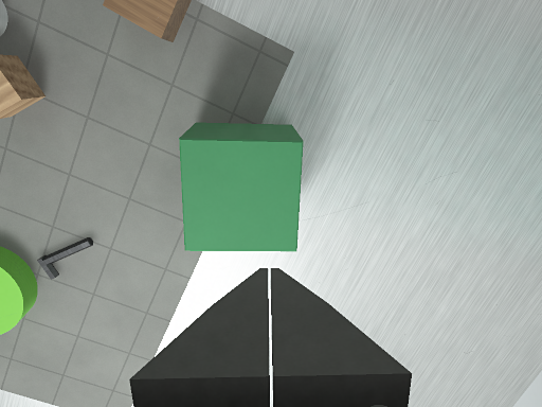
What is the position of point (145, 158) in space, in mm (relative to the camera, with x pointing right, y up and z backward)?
(-85, 31, -259)

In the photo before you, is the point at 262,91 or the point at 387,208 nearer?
the point at 262,91

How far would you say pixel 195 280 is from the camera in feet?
0.960

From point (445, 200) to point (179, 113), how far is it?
199 mm

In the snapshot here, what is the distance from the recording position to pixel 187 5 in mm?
226

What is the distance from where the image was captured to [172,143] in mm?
256

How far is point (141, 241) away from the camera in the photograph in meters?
0.279

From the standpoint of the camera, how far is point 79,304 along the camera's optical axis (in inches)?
11.57

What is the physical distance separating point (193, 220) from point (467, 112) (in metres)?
0.197

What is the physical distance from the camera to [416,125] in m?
0.261

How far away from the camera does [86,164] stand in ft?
0.848

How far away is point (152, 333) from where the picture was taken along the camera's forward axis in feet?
1.003

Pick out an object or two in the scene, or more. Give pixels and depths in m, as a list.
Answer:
- cube (16,87): 0.218 m
- hex key (62,254): 0.273 m
- box (240,187): 0.203 m

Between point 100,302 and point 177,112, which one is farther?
point 100,302

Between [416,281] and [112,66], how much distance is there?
0.269 m

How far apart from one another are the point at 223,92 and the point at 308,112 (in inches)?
2.26

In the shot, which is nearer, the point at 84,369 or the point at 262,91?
the point at 262,91

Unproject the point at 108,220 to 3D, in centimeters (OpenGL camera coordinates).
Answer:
(-11.7, -1.3, -27.2)
